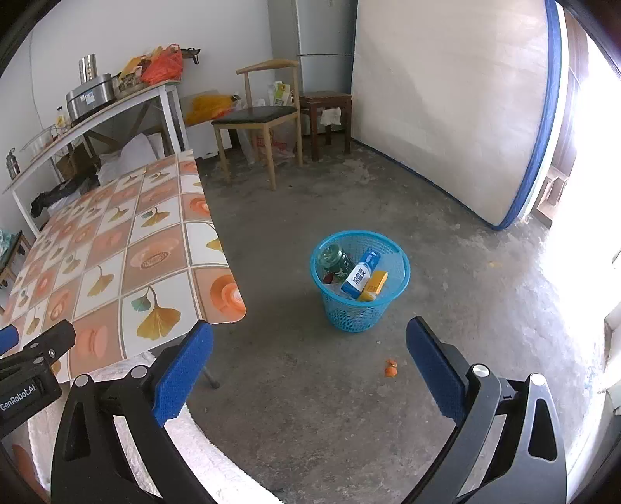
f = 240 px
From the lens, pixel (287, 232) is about 101.6 cm away.
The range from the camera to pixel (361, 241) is 68.1 cm.
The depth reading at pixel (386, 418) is 49.6 cm.
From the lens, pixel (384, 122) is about 140.1 cm away.
